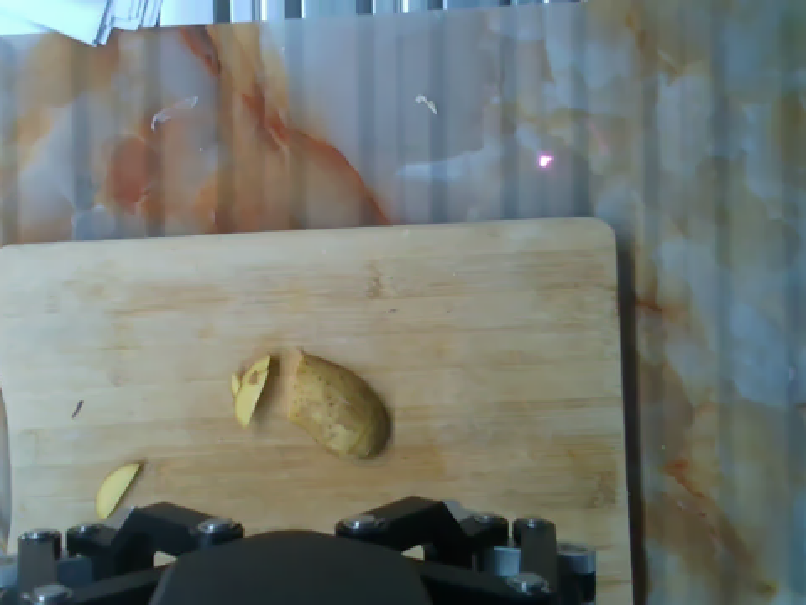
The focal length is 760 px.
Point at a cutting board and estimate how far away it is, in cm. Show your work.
Location: (460, 311)
Edges: (11, 438), (622, 409)
Size in pixels = √((622 - 11)² + (438 - 409)²) = 612 px
Actual size ≈ 32.7 cm
Depth = focal length · actual size / size in pixels = 760 · 32.7 / 612 = 40.6 cm
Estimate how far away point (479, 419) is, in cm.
40.8
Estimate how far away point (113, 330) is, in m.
0.405
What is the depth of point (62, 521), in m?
0.405
